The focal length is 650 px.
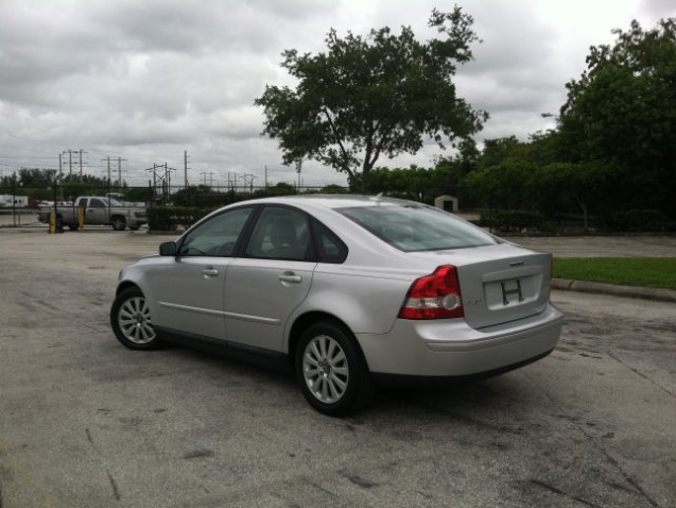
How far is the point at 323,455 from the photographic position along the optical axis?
12.3ft

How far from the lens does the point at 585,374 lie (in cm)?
539

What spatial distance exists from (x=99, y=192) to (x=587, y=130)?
58.8m

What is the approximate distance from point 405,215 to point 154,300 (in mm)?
2476

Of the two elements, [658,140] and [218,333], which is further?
[658,140]

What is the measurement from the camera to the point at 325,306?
14.2 ft

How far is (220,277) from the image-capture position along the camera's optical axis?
5187mm

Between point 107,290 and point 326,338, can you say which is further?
point 107,290

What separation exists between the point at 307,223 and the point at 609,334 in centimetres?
402

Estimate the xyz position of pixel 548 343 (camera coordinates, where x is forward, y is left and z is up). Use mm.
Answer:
(4599, -1493, -637)

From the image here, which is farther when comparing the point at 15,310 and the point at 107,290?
the point at 107,290

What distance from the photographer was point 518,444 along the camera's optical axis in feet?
12.7

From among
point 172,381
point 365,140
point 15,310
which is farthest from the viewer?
point 365,140

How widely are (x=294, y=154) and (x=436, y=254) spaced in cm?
3107

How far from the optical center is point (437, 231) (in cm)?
487

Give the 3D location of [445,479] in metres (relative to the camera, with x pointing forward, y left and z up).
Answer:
(3.40, -0.56, -1.18)

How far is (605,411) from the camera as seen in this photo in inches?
177

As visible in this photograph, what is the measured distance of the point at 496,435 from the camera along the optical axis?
13.3 feet

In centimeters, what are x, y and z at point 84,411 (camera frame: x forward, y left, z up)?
(444, 174, -108)

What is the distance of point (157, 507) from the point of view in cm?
311

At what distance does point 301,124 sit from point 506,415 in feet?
101

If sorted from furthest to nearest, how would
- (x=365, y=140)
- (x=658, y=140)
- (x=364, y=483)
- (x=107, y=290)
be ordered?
(x=365, y=140) → (x=658, y=140) → (x=107, y=290) → (x=364, y=483)

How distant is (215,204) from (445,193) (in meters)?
14.3
